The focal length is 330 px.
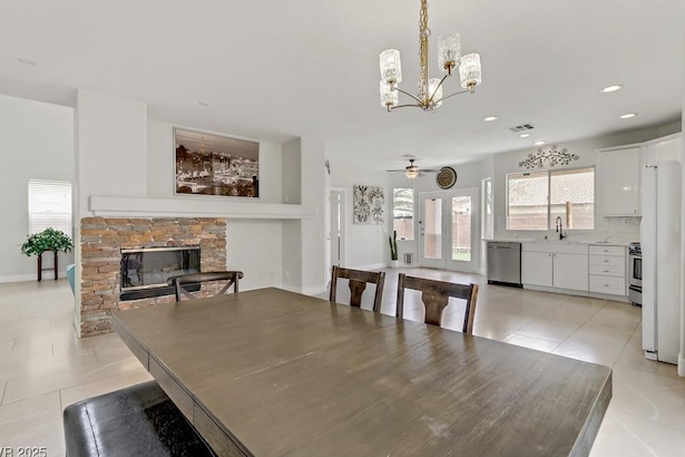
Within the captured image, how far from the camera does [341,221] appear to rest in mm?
7965

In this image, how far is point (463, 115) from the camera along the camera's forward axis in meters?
4.31

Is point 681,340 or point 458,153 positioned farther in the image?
point 458,153

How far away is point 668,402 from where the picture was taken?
2239 mm

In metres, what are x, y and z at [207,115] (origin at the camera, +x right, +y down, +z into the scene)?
(-1.74, -1.46, 4.30)

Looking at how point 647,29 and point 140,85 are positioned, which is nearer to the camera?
point 647,29

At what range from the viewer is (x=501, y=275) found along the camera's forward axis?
20.7 ft

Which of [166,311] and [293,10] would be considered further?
[293,10]

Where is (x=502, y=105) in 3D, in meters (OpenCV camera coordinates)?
(1.89, -1.45, 3.95)

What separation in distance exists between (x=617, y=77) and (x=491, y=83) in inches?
45.7

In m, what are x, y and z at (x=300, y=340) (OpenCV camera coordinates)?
(-0.17, 0.45, 1.33)

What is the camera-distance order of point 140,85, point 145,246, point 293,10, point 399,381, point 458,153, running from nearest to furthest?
point 399,381 < point 293,10 < point 140,85 < point 145,246 < point 458,153

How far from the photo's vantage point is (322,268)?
5.75 m

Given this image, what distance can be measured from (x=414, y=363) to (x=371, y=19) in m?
2.22

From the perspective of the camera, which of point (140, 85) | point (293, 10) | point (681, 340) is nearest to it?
point (293, 10)

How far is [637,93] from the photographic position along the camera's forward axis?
3626mm

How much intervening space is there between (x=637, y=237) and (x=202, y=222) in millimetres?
6448

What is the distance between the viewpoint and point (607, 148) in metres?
5.24

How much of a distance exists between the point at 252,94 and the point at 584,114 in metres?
4.14

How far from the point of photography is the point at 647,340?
2.94m

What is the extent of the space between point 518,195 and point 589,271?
1.90 m

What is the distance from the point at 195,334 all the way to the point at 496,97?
3.79 metres

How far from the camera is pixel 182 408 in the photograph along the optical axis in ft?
3.13
